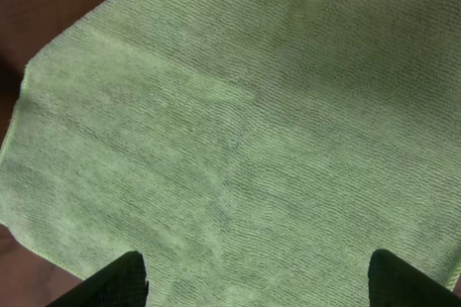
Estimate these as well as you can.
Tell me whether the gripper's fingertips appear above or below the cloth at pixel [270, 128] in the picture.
Below.

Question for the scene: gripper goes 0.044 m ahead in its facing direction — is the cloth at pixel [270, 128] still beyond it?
Yes.

